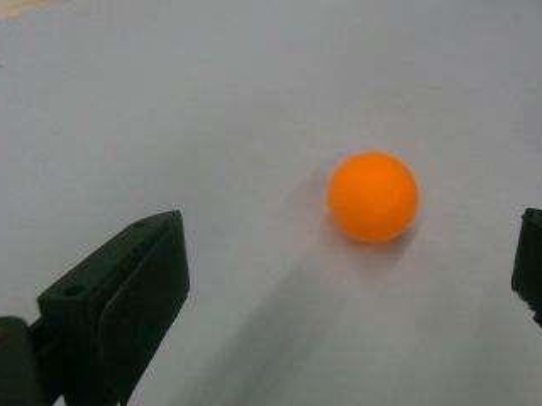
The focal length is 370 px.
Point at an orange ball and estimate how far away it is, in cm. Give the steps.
Position in the image: (371, 186)
Opposite edges: (327, 197), (417, 197)
Size in the image = 417 - 327 = 90 px
Actual size ≈ 3.8 cm
Distance = focal length · actual size / size in the image = 370 · 3.8 / 90 = 15.6 cm
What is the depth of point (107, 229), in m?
0.162
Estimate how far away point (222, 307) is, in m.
0.148
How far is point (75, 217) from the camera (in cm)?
16.3
